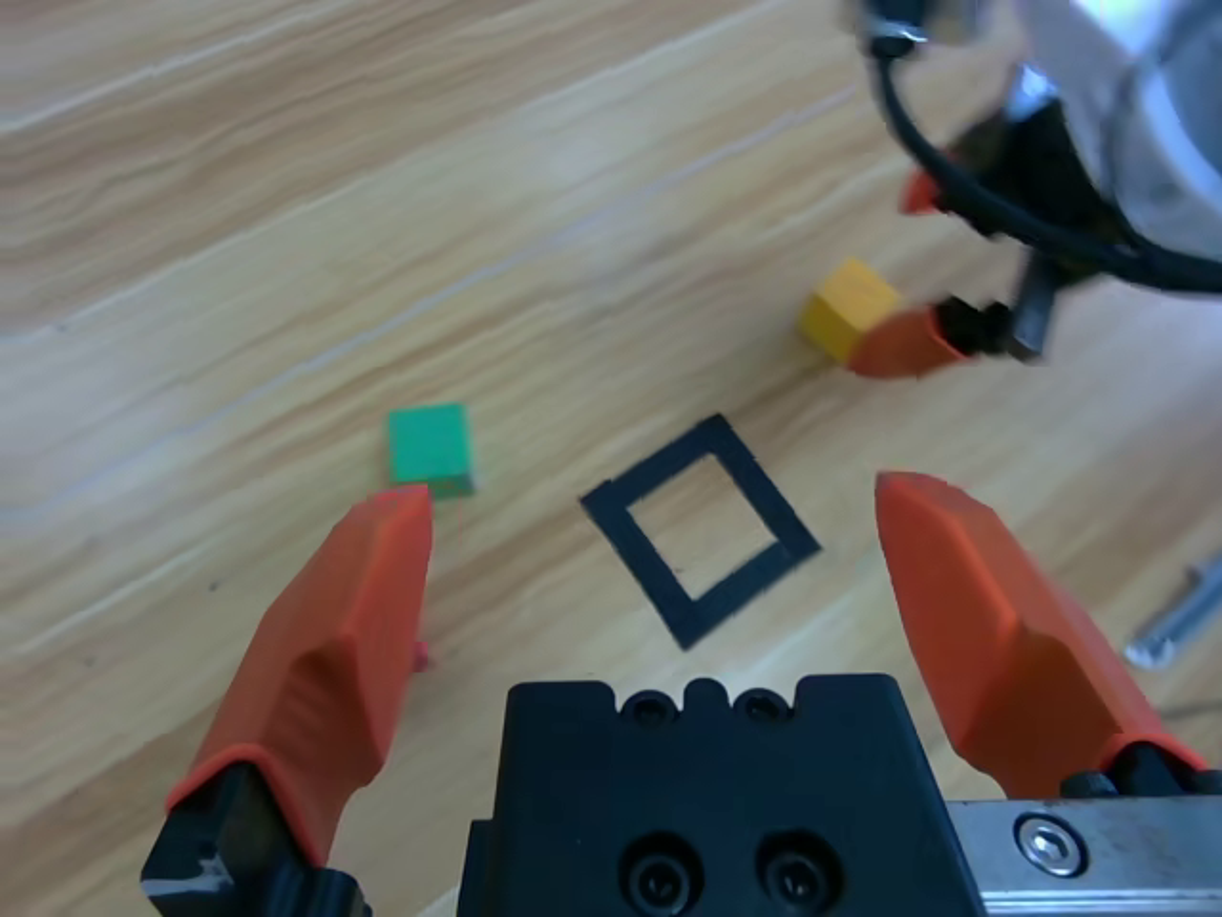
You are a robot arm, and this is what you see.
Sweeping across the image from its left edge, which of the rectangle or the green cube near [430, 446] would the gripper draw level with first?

the green cube

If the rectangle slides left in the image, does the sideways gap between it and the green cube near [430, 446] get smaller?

yes

